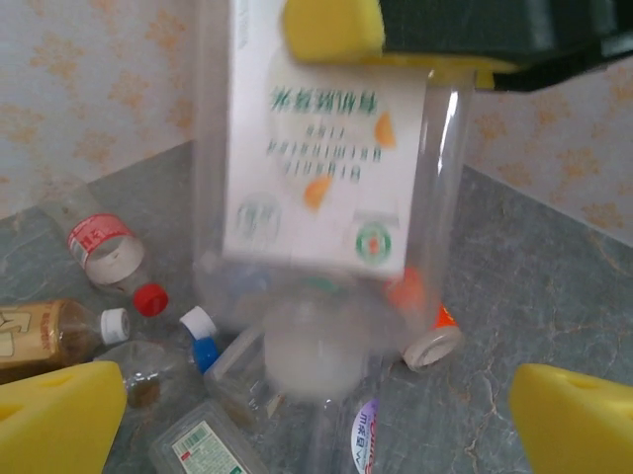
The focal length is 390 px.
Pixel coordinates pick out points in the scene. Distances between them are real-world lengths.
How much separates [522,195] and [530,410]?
0.57 m

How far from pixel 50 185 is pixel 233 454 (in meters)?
0.46

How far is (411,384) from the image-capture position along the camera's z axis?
36.4 cm

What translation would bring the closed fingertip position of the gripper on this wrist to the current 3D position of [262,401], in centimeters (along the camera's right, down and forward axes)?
(-4.0, 9.3, 20.9)

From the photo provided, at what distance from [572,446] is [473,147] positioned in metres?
0.69

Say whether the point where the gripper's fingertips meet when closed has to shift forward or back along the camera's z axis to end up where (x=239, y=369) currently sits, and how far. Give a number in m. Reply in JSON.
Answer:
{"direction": "forward", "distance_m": 0.217}

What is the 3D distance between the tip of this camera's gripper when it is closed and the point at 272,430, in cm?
27.2

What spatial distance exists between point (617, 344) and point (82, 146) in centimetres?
69.3

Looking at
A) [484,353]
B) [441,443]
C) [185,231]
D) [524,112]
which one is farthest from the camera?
[524,112]

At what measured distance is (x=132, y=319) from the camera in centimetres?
39.8

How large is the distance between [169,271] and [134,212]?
0.12 metres

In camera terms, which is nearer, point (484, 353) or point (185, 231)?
point (484, 353)

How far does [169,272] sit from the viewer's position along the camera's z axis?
0.44 metres

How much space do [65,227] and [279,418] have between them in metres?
0.30

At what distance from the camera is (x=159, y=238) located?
47.9 centimetres

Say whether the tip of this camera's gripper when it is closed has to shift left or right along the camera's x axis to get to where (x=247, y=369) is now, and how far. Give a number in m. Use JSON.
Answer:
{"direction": "left", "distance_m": 0.053}

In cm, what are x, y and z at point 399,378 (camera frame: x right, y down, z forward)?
(8.3, 13.3, 36.7)

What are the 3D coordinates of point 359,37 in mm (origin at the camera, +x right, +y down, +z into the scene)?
(13, -53, 102)

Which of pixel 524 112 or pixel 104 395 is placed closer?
pixel 104 395

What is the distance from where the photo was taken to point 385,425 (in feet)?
1.11

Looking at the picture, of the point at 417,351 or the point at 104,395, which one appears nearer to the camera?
the point at 104,395

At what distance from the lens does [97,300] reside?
1.349 feet

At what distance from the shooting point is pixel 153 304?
36.9cm

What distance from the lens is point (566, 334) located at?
41.0 centimetres

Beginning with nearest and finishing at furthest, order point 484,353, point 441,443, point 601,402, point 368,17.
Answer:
point 601,402, point 368,17, point 441,443, point 484,353

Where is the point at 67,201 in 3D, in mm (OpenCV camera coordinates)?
(-276, -41, 437)

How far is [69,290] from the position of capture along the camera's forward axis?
417 mm
